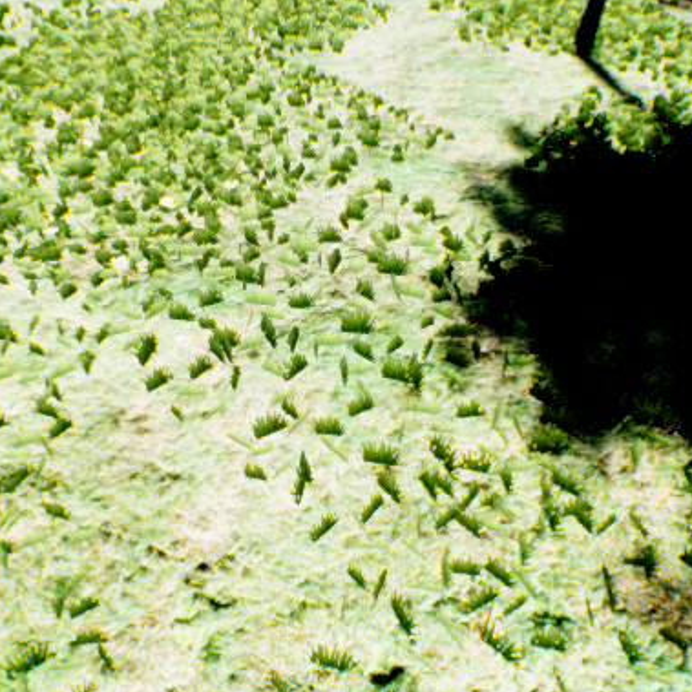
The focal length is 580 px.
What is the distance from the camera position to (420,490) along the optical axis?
186 cm

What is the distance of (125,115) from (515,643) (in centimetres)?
324

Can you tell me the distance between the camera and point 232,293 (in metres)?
2.41

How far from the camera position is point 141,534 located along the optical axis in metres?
1.69

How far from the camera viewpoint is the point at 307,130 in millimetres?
3382

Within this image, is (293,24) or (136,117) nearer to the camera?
(136,117)

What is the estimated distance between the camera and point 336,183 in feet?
9.86

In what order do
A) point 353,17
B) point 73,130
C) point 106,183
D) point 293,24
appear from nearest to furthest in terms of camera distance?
1. point 106,183
2. point 73,130
3. point 293,24
4. point 353,17

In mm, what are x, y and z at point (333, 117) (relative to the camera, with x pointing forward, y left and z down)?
(3531, 87, -1435)

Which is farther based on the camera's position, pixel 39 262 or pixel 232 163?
pixel 232 163

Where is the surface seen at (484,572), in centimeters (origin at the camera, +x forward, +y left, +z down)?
(170, -37, 61)

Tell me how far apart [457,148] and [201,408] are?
2.20 m

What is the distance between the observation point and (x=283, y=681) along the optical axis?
1.42 m

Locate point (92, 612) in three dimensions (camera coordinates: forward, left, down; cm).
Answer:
(153, 66, 68)

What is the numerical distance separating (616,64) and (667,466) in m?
3.45

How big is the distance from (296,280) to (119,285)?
2.47ft

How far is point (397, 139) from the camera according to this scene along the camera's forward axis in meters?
3.37

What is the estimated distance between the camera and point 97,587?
1576mm

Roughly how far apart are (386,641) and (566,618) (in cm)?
48

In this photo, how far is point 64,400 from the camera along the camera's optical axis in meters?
1.98

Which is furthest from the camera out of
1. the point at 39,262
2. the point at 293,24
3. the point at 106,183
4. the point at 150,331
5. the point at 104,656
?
the point at 293,24

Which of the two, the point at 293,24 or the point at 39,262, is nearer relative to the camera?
the point at 39,262

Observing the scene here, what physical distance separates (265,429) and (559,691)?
1.03 m
